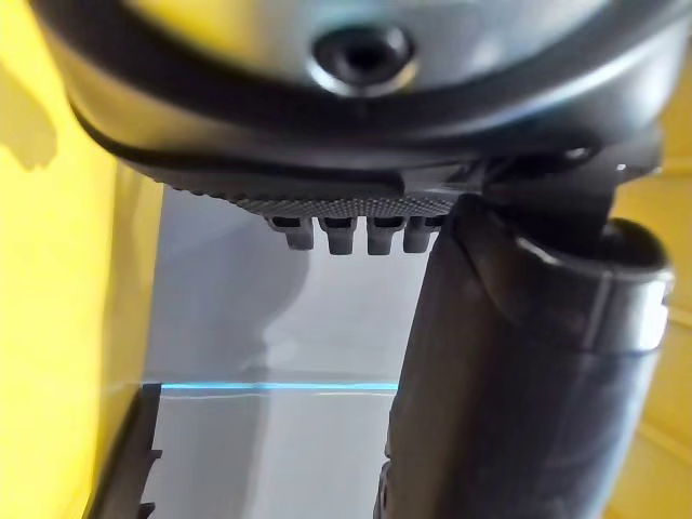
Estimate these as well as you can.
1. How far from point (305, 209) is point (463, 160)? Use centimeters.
4.3
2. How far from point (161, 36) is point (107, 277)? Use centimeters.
35.3
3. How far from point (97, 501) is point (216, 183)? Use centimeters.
47.8
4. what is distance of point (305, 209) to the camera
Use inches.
3.2
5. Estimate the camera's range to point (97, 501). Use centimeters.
35.7
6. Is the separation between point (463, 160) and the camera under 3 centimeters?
No
